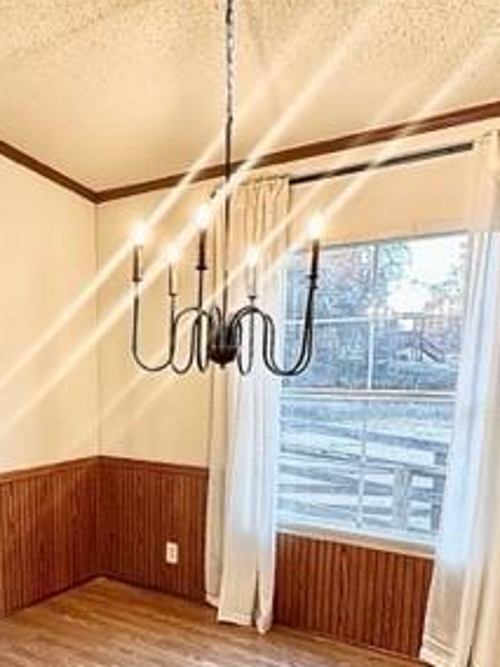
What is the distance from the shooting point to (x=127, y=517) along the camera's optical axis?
3.77 metres

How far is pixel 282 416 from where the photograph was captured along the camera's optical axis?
3.33 meters

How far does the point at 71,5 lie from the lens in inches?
94.2

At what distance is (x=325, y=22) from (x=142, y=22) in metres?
0.64

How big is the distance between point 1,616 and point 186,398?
5.34ft

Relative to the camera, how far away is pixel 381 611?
298cm

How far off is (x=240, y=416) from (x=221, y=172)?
1311 mm

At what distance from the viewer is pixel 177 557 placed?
3.57 meters

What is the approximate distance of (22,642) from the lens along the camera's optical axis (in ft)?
9.21

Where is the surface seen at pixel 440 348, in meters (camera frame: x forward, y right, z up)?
(3.06, 0.83, -0.11)

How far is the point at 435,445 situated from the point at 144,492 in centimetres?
170

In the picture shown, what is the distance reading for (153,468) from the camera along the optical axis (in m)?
3.70

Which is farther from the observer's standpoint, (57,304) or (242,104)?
(57,304)

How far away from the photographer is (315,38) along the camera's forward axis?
2.58m

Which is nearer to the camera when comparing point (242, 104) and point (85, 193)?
point (242, 104)

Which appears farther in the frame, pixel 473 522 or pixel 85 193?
pixel 85 193

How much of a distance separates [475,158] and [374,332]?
2.63ft

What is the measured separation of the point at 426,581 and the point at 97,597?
186 cm

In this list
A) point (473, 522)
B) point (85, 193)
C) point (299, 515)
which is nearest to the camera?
point (473, 522)

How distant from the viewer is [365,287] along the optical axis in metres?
3.24

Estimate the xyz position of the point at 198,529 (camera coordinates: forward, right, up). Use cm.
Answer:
(353, -30, -116)

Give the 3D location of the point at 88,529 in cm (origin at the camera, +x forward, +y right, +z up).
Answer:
(379, -105, -128)

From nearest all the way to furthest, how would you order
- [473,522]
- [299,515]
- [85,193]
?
[473,522], [299,515], [85,193]
